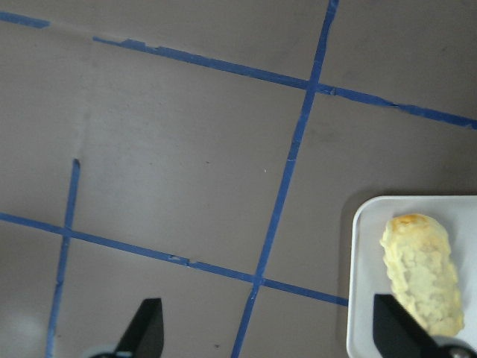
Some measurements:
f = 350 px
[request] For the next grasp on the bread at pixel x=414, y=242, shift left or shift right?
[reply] right
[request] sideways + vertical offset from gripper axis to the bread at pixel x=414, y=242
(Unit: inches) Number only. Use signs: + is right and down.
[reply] 6.6, 1.2
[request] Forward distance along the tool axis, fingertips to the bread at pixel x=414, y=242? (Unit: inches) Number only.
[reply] 7.8
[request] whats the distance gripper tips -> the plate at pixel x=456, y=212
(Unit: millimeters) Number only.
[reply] 325
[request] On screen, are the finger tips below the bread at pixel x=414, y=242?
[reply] yes
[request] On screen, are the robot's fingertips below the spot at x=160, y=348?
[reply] no
